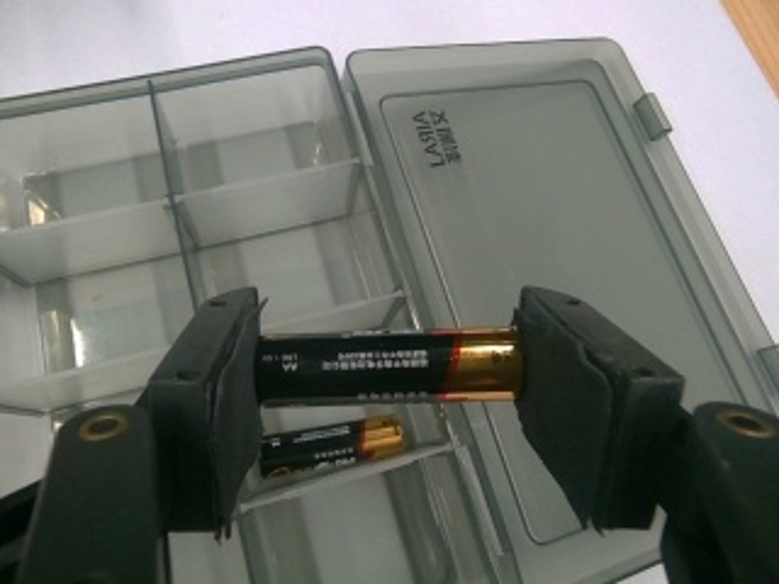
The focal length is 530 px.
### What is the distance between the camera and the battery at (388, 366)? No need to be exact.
The depth is 8 cm.

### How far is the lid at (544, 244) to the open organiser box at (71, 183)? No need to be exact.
About 19 cm apart.

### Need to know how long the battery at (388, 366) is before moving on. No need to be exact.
4 cm end to end.

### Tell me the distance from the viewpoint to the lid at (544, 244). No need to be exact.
Close to 22 cm.

